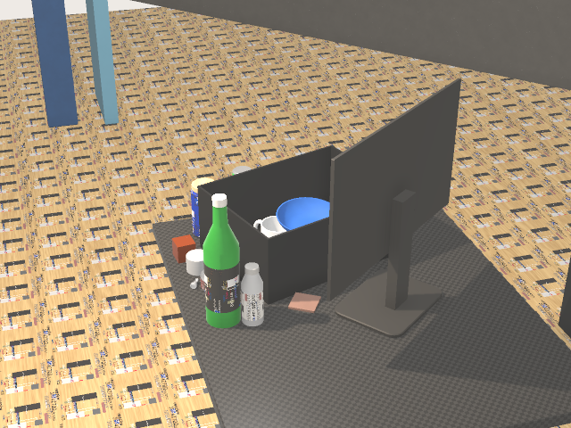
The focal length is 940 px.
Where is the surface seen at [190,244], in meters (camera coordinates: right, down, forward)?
(-0.226, 0.073, 2.225)

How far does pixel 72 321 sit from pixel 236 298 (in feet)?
4.92

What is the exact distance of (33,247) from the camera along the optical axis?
376.5 centimetres

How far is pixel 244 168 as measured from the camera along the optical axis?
2.38 meters

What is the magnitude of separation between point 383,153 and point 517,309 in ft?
1.70

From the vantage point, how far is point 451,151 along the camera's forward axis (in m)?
2.12

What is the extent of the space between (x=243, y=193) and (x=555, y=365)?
2.775 feet

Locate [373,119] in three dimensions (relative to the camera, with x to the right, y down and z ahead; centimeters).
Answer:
(46.0, -49.7, 489.4)

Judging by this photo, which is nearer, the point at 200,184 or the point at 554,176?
the point at 200,184

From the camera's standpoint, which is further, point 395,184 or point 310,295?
point 310,295

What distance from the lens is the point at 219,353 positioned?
1935 mm

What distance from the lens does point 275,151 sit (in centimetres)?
455.2

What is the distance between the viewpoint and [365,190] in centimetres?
182.5

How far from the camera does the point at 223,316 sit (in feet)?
6.55

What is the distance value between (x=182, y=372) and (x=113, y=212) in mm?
1142

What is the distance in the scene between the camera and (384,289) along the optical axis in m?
2.13

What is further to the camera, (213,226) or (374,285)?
(374,285)
